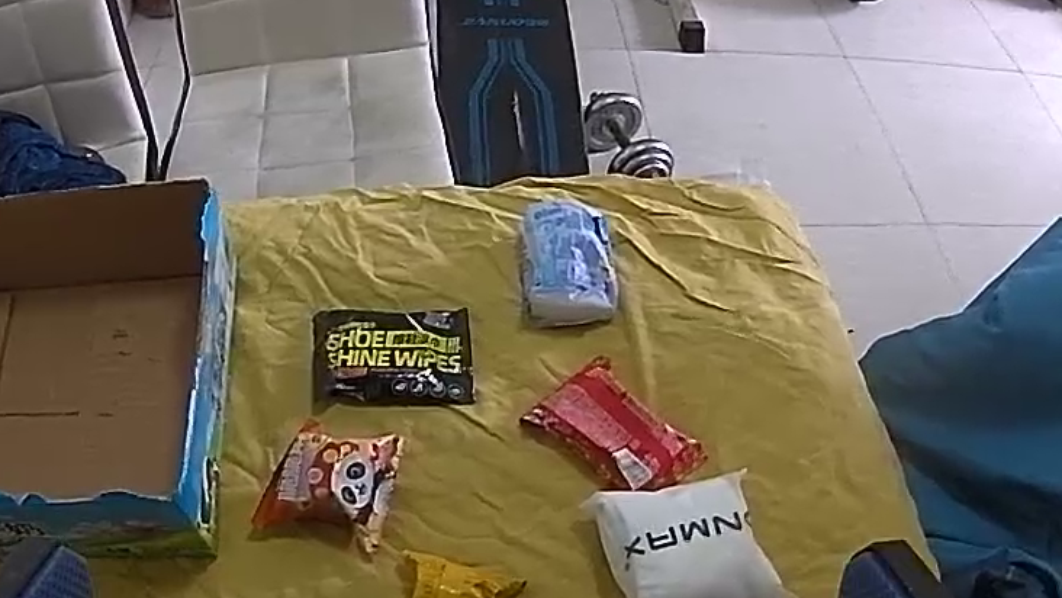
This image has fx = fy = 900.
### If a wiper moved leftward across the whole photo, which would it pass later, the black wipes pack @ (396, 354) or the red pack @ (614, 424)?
the black wipes pack

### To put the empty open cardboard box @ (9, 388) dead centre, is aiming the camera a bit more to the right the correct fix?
no

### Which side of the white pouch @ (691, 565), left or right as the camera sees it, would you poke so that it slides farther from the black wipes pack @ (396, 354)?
left

